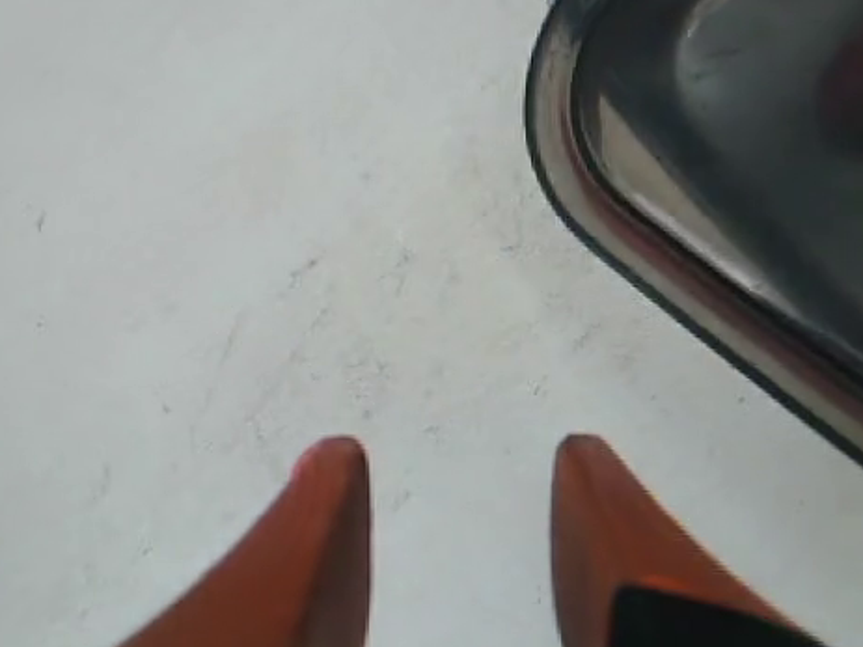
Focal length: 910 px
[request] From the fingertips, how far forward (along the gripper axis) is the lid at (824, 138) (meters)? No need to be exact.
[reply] 0.12 m
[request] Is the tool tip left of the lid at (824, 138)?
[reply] yep
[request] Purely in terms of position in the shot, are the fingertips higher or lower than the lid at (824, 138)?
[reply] lower
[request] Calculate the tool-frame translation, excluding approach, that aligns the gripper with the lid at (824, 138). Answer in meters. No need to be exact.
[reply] 0.09 m right, 0.02 m up
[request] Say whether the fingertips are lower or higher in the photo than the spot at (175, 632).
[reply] higher
